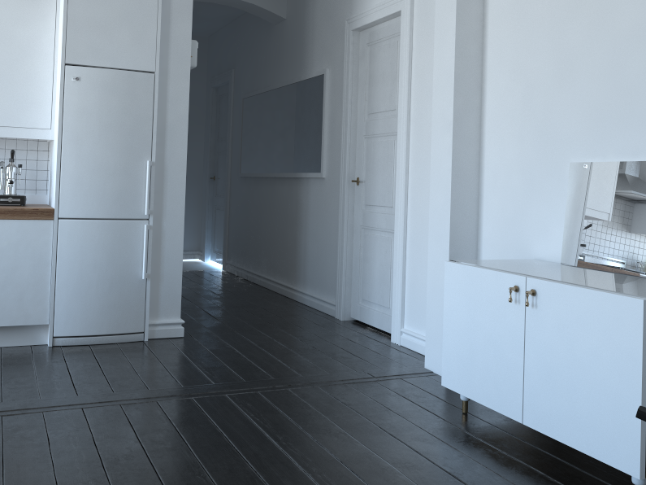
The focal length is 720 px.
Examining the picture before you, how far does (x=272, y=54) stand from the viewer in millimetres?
7417

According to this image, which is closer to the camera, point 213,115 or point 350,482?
point 350,482

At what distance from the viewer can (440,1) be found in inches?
166

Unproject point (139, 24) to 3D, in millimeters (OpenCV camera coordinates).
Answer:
(-1235, -1456, 4681)

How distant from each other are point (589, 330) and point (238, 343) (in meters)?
2.72

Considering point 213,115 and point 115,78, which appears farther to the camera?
point 213,115

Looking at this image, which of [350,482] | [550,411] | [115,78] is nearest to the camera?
[350,482]

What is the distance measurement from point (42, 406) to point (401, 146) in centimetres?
280

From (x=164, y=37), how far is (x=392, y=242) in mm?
2186

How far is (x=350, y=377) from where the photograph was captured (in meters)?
4.16

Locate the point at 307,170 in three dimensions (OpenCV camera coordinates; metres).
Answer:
(-0.14, -0.66, 6.51)

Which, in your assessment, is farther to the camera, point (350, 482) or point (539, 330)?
point (539, 330)

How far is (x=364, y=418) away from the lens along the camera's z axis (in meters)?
3.47

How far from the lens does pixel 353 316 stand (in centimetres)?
586

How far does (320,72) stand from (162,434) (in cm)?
390

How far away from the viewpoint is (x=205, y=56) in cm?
978

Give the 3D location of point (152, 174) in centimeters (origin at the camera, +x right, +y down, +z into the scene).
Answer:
(-115, -46, 482)

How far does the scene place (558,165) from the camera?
3622mm

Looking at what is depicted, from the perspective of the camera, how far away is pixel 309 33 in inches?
256

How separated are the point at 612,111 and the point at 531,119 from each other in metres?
0.56

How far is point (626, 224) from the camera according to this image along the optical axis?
320 centimetres

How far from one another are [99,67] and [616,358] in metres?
3.60

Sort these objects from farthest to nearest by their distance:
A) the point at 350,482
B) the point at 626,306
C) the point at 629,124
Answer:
1. the point at 629,124
2. the point at 350,482
3. the point at 626,306
